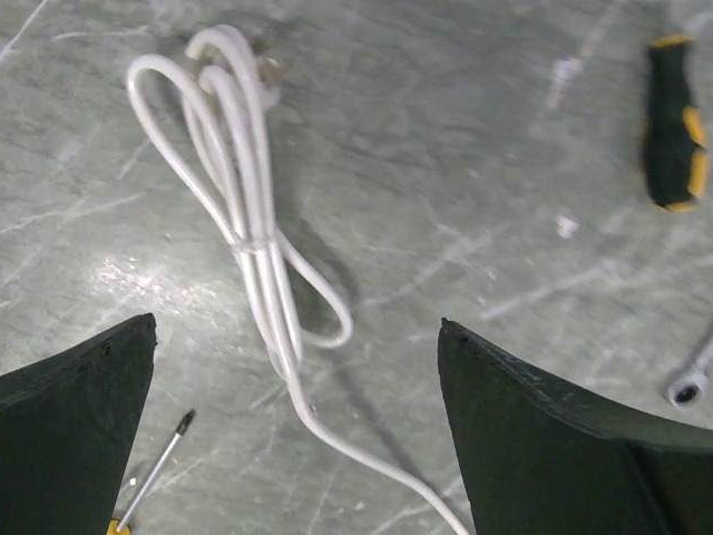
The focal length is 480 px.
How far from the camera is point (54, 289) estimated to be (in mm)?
255

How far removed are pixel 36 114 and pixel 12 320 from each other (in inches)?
4.62

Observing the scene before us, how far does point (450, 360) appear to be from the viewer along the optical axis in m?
0.14

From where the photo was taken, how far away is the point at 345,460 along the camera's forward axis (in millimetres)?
312

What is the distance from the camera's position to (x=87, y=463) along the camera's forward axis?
0.326ft

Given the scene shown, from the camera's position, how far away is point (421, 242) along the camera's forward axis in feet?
0.90

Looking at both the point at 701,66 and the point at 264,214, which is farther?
the point at 701,66

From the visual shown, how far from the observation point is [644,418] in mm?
79

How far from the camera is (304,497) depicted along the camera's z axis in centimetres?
31.7

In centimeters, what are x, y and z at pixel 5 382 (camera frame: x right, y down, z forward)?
(-6.7, 2.2, 8.6)

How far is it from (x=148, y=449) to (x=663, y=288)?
33.0cm

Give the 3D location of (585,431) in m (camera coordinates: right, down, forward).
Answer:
(0.032, 0.023, 0.071)

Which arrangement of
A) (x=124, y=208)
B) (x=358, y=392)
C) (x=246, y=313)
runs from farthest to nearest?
(x=358, y=392) > (x=246, y=313) > (x=124, y=208)

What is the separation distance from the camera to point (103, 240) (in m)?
0.25

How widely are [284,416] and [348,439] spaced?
0.04 meters

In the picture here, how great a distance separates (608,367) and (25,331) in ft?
1.16

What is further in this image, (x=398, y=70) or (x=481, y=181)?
(x=481, y=181)
